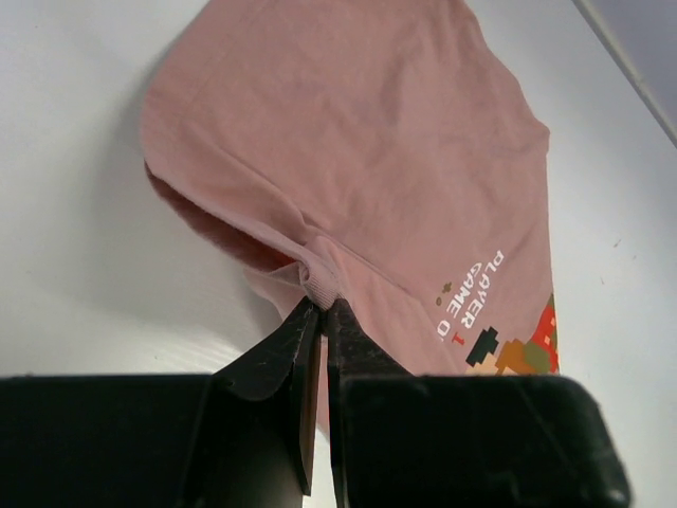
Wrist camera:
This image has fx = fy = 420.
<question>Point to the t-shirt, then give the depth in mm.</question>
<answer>(318, 276), 140 millimeters</answer>
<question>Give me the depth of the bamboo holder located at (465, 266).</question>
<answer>I can't tell, because I don't see any bamboo holder.</answer>
